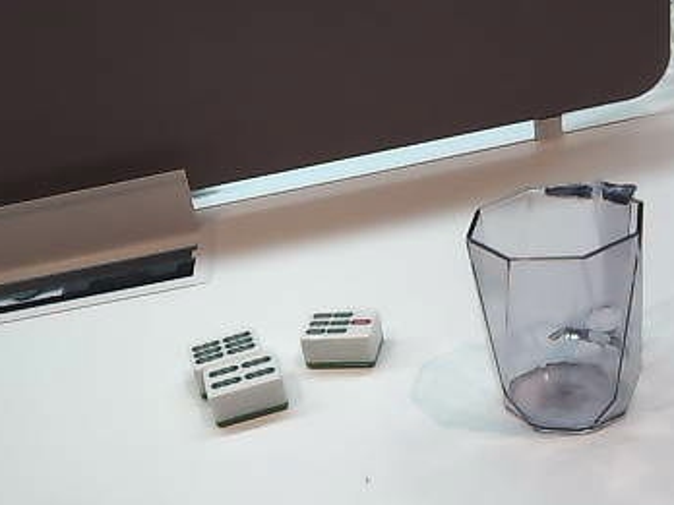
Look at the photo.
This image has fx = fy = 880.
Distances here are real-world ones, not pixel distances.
The point at [444, 271] lies at a distance from the point at [78, 91] of about 34.4cm.
The point at [78, 91] appears at a camera distance of 73.0cm.
The depth of the point at [78, 242] is 75.7cm.
The distance between the lens and the point at [310, 0] is 71.3cm.
Between the point at [665, 72] and the point at [95, 496], the one that lies farther from the camera is the point at [665, 72].
By my estimate, the point at [111, 295] is 67.8cm from the camera.
